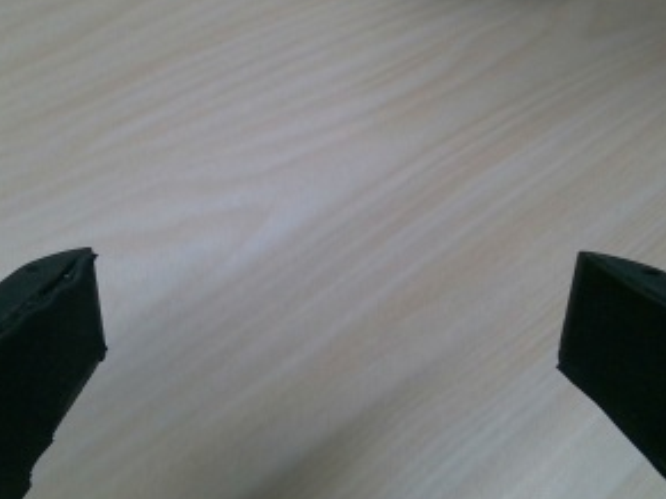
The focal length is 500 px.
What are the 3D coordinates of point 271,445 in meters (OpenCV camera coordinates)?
(-0.018, 0.055, 0.140)

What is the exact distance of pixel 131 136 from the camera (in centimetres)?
18.0

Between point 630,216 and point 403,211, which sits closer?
point 403,211

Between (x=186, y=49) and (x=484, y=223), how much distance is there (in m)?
0.142

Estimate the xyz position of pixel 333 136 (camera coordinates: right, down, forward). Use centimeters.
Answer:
(0.0, -4.5, 19.9)

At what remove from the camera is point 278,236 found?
0.172m

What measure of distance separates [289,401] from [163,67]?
144mm

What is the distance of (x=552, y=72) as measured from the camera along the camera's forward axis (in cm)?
24.5

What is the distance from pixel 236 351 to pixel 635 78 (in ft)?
0.766

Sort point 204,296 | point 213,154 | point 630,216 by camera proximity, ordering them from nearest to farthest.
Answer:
1. point 204,296
2. point 213,154
3. point 630,216

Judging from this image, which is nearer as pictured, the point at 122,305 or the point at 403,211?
the point at 122,305

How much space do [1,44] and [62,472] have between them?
0.169 m

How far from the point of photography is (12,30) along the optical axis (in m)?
0.194

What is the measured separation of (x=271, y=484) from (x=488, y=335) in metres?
0.085

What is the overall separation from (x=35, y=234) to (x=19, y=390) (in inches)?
4.30

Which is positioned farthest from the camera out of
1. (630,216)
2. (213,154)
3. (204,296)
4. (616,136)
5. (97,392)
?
(616,136)

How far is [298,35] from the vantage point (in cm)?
22.4

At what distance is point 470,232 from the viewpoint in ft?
0.621

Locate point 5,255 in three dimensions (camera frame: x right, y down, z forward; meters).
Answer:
(-0.104, 0.002, 0.148)

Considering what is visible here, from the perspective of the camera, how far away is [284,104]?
0.665ft

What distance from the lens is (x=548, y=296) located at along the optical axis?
18.3cm

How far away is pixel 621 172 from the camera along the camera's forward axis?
220 mm

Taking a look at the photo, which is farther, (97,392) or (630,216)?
(630,216)
